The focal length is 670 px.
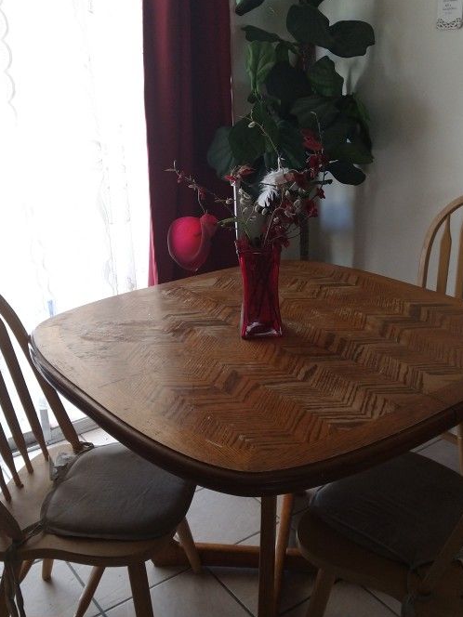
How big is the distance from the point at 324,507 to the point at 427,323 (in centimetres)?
52

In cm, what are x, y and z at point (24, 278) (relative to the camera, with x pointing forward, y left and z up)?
(241, 73, 11)

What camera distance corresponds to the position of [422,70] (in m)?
2.36

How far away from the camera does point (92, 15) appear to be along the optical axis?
2309mm

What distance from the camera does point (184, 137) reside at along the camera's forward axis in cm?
260

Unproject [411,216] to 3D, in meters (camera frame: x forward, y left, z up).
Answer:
(2.54, -0.69, 0.36)

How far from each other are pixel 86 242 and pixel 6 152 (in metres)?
0.42

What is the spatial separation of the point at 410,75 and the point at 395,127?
0.19 meters

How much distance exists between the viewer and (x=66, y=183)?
242 centimetres

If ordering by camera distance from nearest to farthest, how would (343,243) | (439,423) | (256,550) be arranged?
(439,423) < (256,550) < (343,243)

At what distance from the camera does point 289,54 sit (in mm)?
2760

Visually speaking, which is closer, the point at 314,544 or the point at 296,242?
the point at 314,544

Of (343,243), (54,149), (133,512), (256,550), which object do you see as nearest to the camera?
(133,512)

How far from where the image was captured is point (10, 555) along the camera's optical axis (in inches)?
54.6

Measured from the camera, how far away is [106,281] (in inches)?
100

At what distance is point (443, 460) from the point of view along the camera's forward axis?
2339mm

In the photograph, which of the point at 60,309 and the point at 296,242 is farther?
the point at 296,242

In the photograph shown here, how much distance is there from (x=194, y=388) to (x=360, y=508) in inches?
17.1

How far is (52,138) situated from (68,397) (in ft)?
4.12

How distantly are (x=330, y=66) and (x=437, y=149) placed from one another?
49 centimetres

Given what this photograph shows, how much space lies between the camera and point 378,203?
2.67 metres

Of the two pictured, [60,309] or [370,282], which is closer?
[370,282]

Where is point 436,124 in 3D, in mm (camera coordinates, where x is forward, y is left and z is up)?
(2358, -731, 657)
